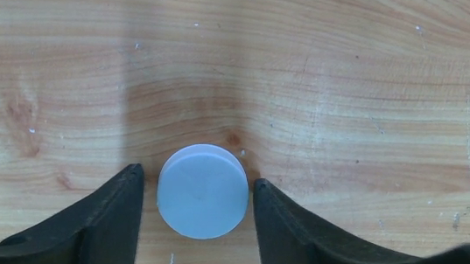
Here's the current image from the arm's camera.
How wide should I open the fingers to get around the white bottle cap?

Approximately 3.8 cm.

